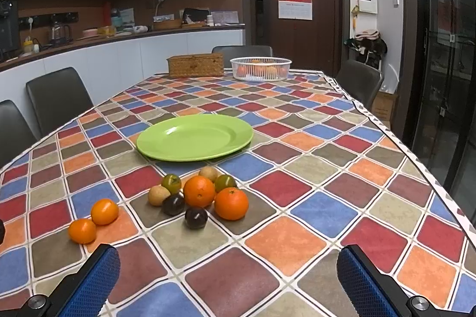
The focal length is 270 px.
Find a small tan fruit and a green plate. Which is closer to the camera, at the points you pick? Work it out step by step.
Small tan fruit: at (159, 193), depth ≈ 32.5 cm
Green plate: at (204, 135), depth ≈ 52.4 cm
Comparison: 32.5 < 52.4
Closer: small tan fruit
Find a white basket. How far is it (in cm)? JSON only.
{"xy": [251, 69], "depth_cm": 98.7}
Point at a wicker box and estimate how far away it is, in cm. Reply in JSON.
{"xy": [206, 63], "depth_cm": 112.3}
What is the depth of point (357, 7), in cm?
190.5
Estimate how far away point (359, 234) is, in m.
0.27
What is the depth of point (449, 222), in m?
0.27
